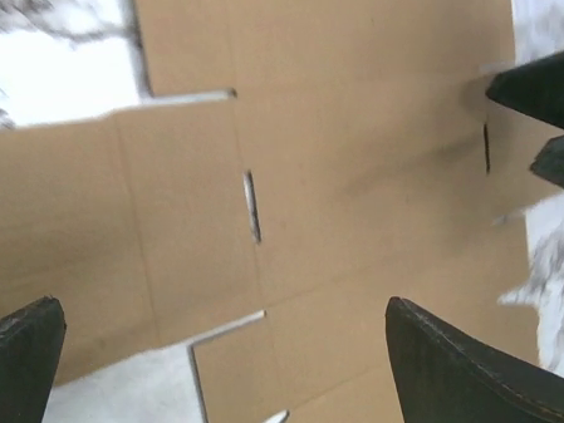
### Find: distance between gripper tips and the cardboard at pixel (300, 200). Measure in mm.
108 millimeters

